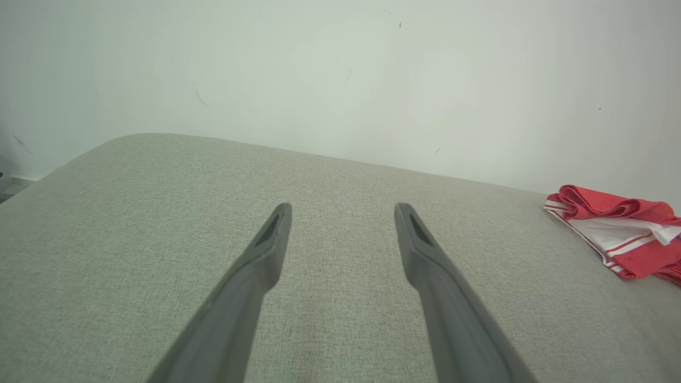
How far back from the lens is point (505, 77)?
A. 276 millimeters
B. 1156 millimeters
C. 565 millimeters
C
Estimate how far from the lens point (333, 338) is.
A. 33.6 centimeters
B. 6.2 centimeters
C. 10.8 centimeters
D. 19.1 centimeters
D
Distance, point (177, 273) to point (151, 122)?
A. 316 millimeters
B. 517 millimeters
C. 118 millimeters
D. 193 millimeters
B
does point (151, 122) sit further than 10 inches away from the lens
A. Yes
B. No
A
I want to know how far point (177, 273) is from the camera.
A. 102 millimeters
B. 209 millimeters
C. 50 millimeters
B
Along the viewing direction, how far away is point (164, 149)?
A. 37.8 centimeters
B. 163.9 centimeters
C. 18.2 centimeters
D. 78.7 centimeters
A
